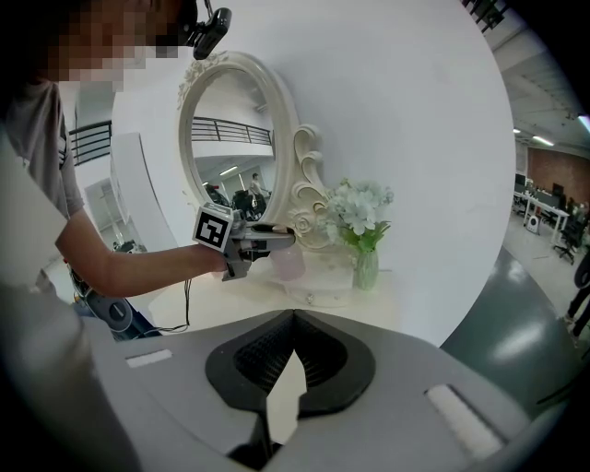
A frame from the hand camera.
Is the vase more distant from the camera than 700 millimeters? (Y/N) N
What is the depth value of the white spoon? I don't see a white spoon.
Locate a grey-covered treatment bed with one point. I don't see any grey-covered treatment bed in this image.
Locate any container and estimate the distance from the camera (mm). <289, 263>, 294 millimeters
